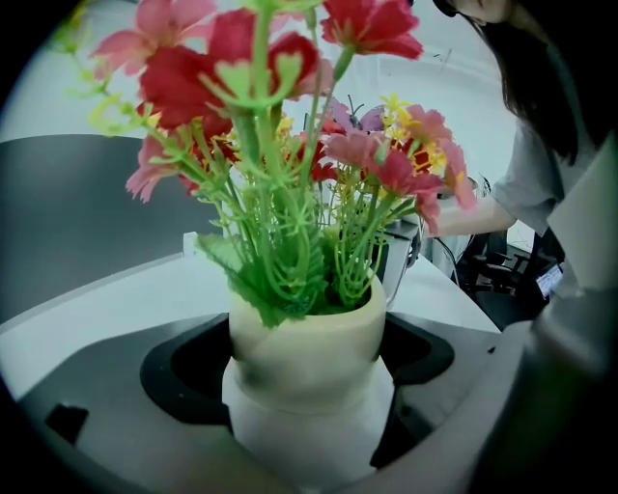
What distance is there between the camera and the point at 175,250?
10.27 inches

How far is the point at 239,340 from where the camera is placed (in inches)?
2.83

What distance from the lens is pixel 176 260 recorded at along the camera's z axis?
0.262 metres
